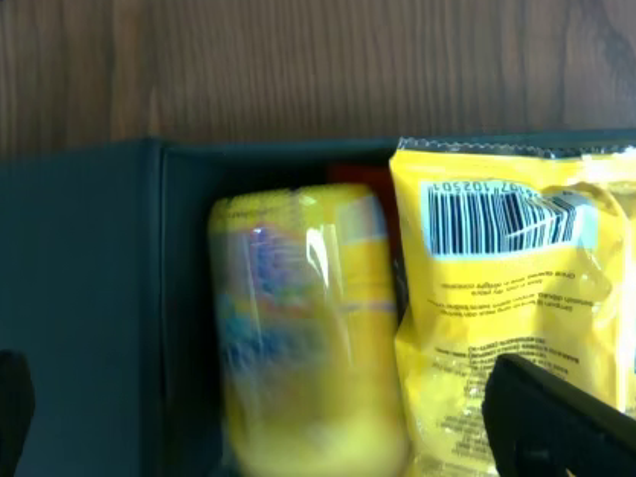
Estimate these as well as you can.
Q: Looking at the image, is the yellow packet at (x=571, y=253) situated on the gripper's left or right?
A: right
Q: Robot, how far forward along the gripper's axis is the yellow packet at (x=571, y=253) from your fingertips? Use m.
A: 0.039
